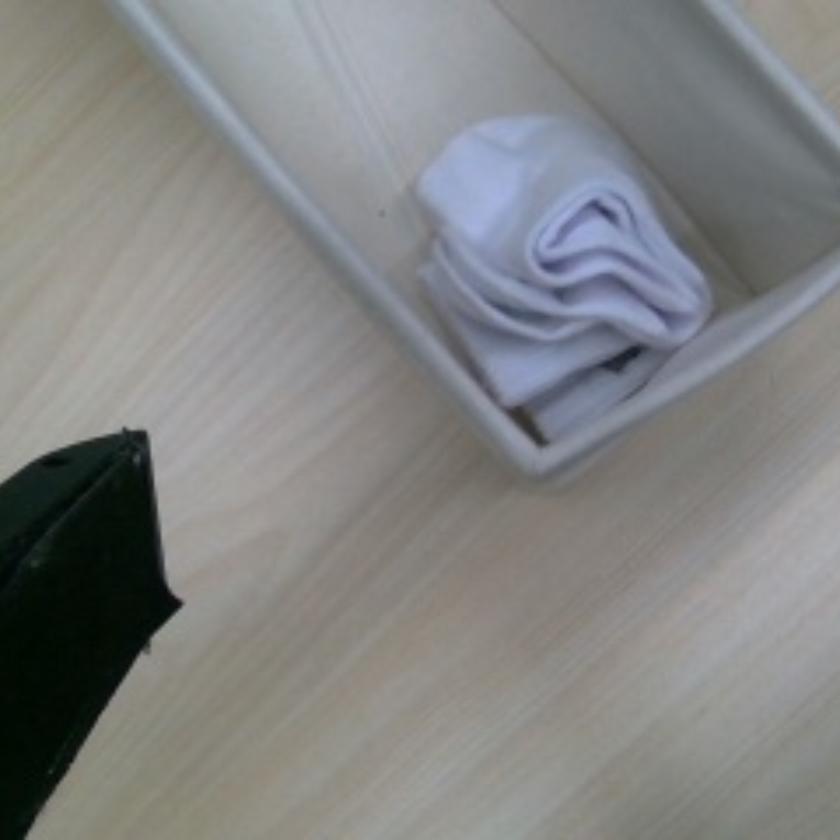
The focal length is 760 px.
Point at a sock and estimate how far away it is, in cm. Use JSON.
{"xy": [561, 264], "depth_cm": 18.5}
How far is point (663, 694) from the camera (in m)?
0.254
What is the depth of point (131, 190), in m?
0.288
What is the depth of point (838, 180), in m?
0.166
